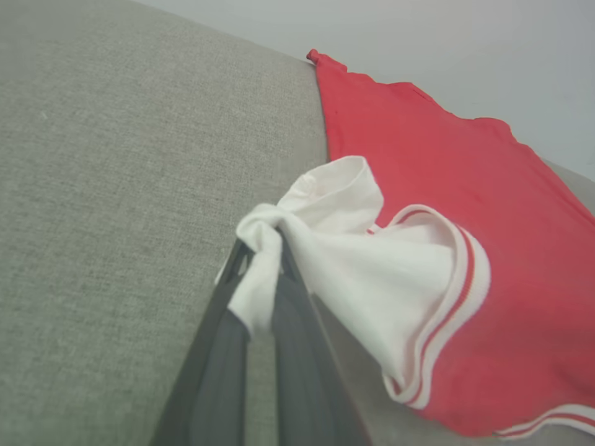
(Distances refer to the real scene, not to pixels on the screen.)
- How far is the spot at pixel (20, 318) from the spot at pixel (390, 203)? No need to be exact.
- ~22cm
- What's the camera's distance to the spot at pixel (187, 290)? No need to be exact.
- ~14cm
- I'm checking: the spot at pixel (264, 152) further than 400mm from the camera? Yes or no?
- no
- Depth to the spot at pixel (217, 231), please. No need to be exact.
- ~16cm
